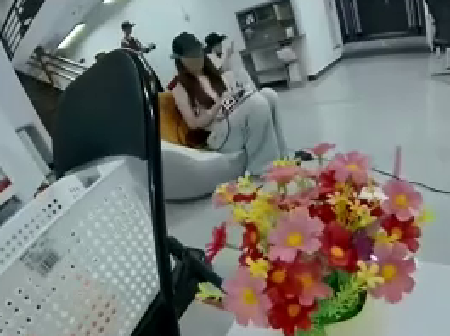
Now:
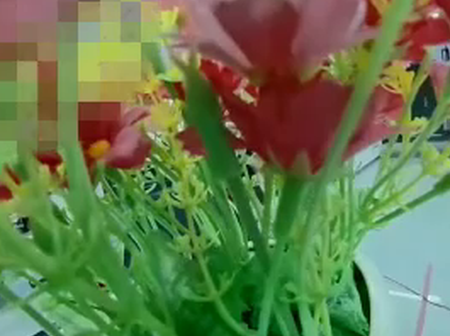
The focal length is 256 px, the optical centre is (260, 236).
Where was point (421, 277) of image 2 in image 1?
[391, 158]
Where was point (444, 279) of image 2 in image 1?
[414, 158]
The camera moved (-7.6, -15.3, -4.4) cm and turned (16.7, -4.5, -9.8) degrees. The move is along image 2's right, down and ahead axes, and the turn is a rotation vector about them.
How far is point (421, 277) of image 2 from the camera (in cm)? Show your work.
In image 1: (391, 158)
Lens distortion: too large to triangulate
Estimated depth ≈ 133.2 cm
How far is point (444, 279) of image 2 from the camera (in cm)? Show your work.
In image 1: (414, 158)
Lens distortion: too large to triangulate
Estimated depth ≈ 127.1 cm
